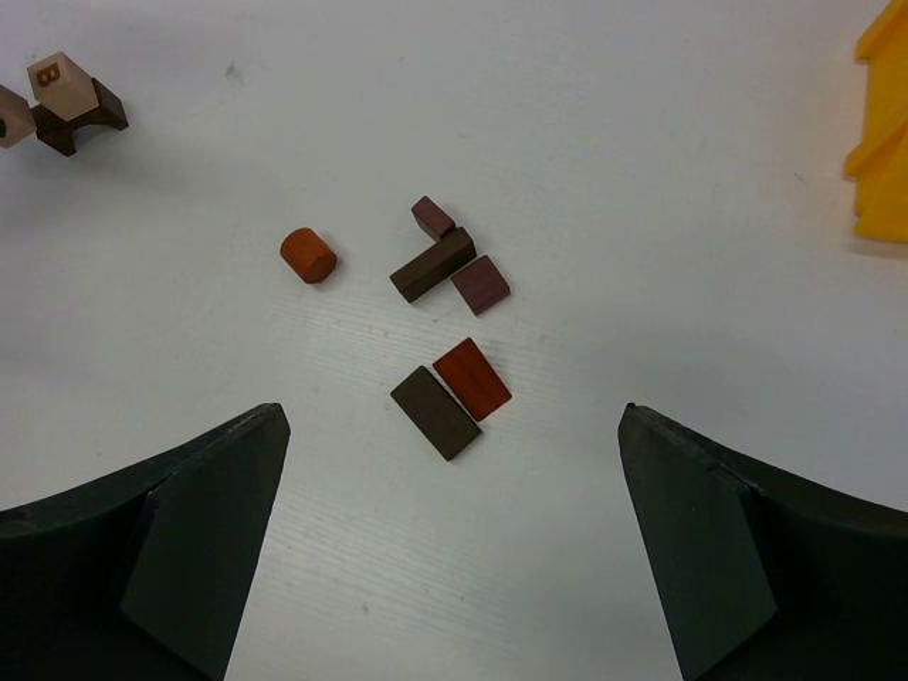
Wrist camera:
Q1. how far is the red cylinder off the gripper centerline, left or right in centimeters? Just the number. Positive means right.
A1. -9.7

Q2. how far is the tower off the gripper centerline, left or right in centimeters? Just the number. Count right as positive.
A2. -28.5

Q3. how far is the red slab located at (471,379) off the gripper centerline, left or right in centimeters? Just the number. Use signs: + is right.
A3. +1.3

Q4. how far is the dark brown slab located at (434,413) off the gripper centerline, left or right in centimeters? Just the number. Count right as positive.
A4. -1.0

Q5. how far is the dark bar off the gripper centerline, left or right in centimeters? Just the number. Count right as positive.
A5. -1.3

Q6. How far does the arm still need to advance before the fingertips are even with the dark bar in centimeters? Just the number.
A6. 19.4

